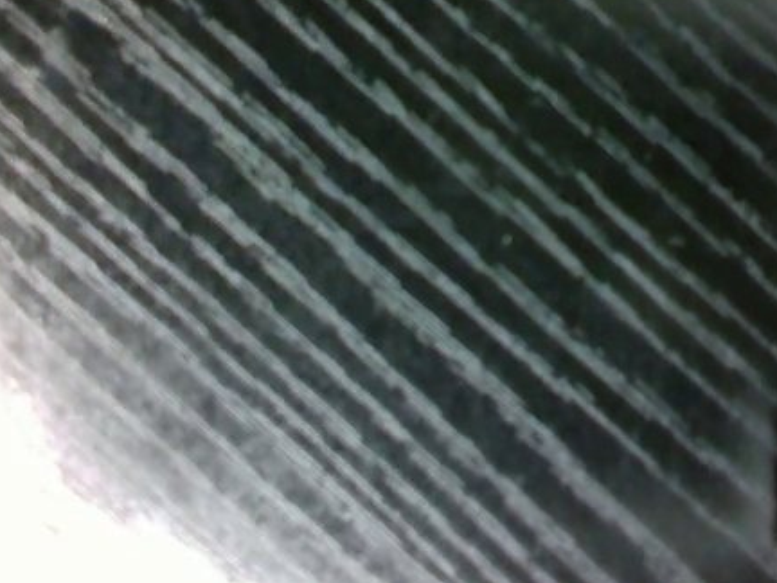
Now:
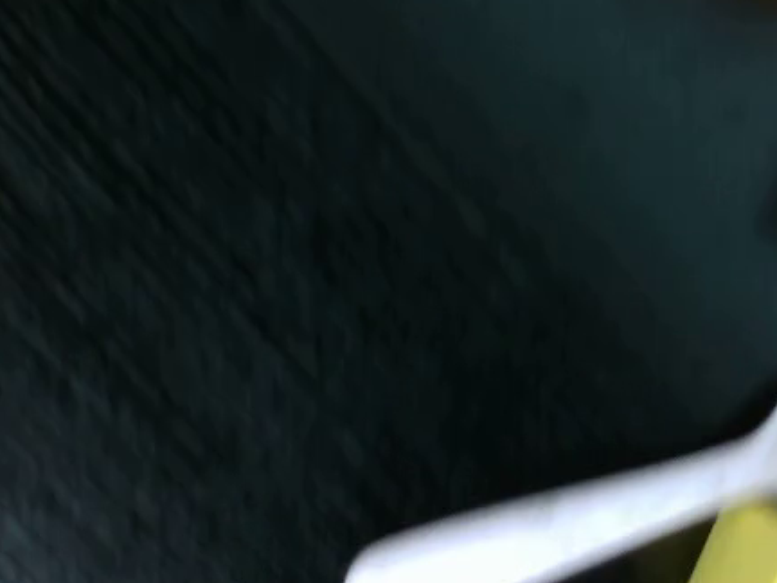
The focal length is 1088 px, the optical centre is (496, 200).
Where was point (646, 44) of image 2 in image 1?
out of view
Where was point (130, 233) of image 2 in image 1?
out of view
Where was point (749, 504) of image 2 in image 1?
out of view
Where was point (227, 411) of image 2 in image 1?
out of view
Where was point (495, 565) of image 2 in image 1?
out of view
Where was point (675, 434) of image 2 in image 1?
out of view
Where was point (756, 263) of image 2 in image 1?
out of view
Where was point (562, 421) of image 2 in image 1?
out of view
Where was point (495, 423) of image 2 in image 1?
out of view
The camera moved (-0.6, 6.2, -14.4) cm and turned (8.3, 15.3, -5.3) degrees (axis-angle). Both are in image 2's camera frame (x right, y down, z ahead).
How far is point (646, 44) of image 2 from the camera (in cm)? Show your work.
In image 1: out of view, so can't triangulate
Depth by eye ≈ 27.9 cm
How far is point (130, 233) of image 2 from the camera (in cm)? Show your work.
In image 1: out of view, so can't triangulate
Depth by eye ≈ 24.7 cm
